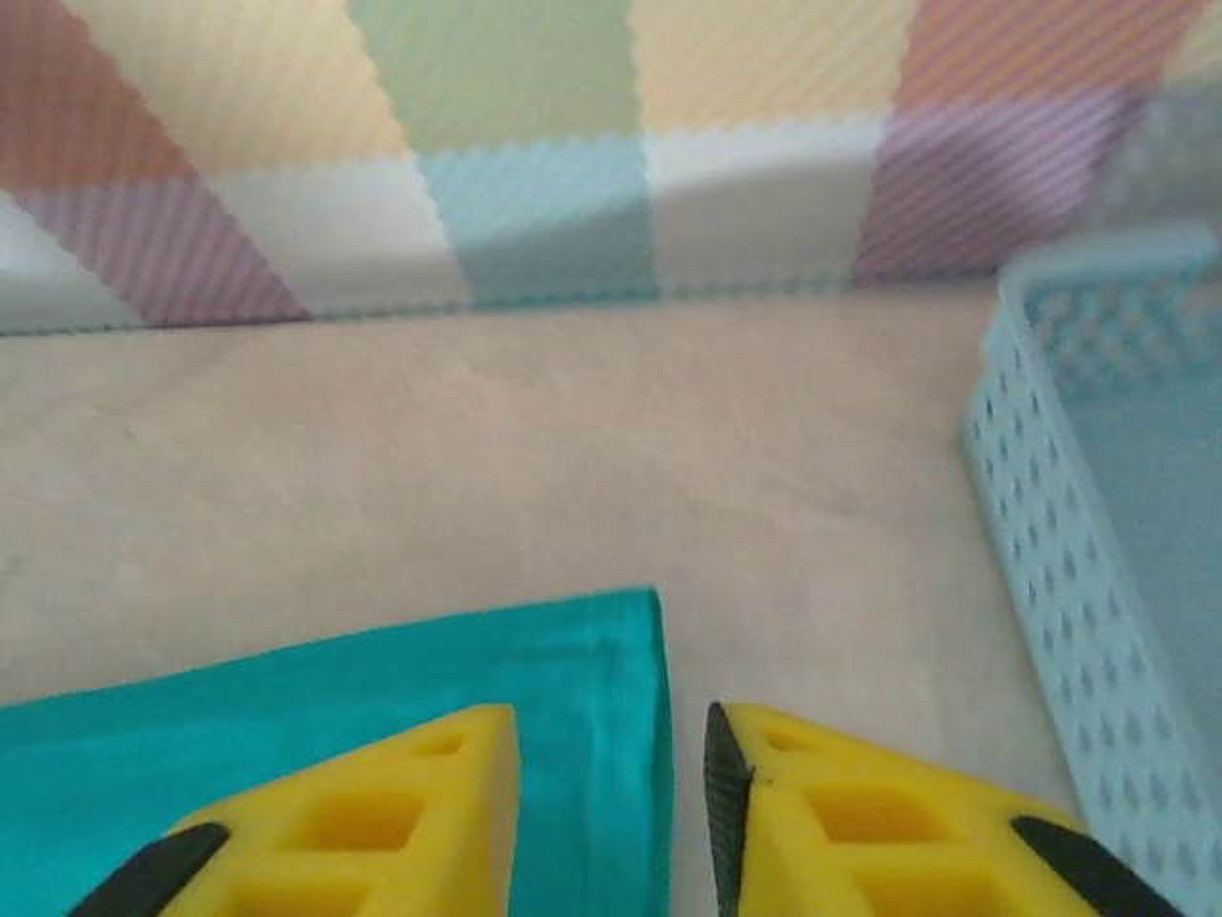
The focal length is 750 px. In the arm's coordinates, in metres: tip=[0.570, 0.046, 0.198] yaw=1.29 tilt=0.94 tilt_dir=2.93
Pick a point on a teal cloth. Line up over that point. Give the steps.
Teal cloth: pixel (104, 765)
Going straight down, the gripper lands at: (661, 807)
Error right in the image ~ -0.187 m
Error up in the image ~ 0.013 m
Image right, in the arm's axes = (cos(yaw), sin(yaw)) = (cos(1.29), sin(1.29)) = (0.277, 0.961)
Image up, in the arm's axes = (-sin(yaw), cos(yaw)) = (-0.961, 0.277)
Move = error right * image right + error up * image up = -0.187 * (0.277, 0.961) + 0.013 * (-0.961, 0.277) = (-0.064, -0.176) m
Goal = tip + move = (0.570, 0.046) + (-0.064, -0.176) = (0.506, -0.130) m
Length of the move = sqrt((-0.064)**2 + (-0.176)**2) = 0.187 m
Already lined up (within 0.02 m)? 0.187 >= 0.02, so no
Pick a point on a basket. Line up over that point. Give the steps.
Basket: pixel (1093, 428)
Going straight down, the gripper lands at: (661, 807)
Error right in the image ~ 0.163 m
Error up in the image ~ 0.124 m
Image right, in the arm's axes = (cos(yaw), sin(yaw)) = (cos(1.29), sin(1.29)) = (0.277, 0.961)
Image up, in the arm's axes = (-sin(yaw), cos(yaw)) = (-0.961, 0.277)
Move = error right * image right + error up * image up = 0.163 * (0.277, 0.961) + 0.124 * (-0.961, 0.277) = (-0.074, 0.191) m
Goal = tip + move = (0.570, 0.046) + (-0.074, 0.191) = (0.496, 0.237) m
Length of the move = sqrt((-0.074)**2 + 0.191**2) = 0.205 m
Already lined up (within 0.02 m)? 0.205 >= 0.02, so no
